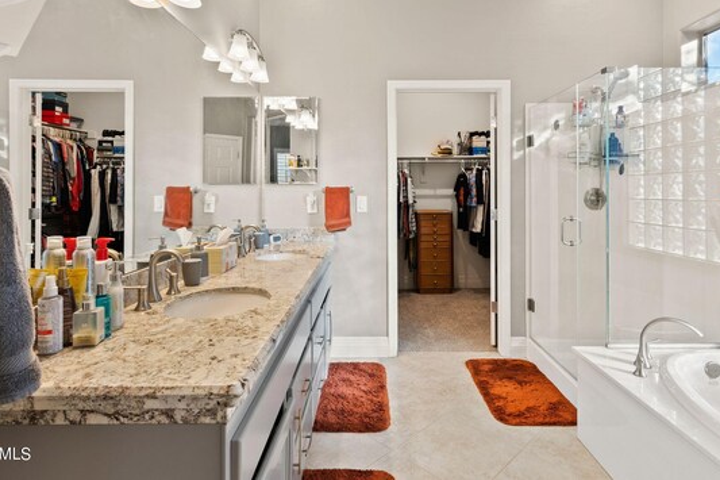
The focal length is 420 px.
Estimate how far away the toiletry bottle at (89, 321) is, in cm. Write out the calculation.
Endpoints: (87, 294), (87, 347)
Physical size ≈ 13.1 cm
Size in the image = 347 − 294 = 53 px
Distance = focal length × physical size / size in the image = 420 × 13.1 / 53 = 103.8 cm
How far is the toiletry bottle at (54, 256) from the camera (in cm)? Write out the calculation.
Endpoints: (53, 235), (53, 273)
Physical size ≈ 10.2 cm
Size in the image = 273 − 235 = 38 px
Distance = focal length × physical size / size in the image = 420 × 10.2 / 38 = 112.7 cm
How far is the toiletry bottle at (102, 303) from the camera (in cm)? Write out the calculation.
Endpoints: (101, 260), (105, 338)
Physical size ≈ 21.0 cm
Size in the image = √((105 − 101)² + (338 − 260)²) = 78 px
Distance = focal length × physical size / size in the image = 420 × 21.0 / 78 = 113.1 cm
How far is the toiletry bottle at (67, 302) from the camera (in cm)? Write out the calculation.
Endpoints: (63, 267), (71, 344)
Physical size ≈ 19.7 cm
Size in the image = √((71 − 63)² + (344 − 267)²) = 77 px
Distance = focal length × physical size / size in the image = 420 × 19.7 / 77 = 107.5 cm
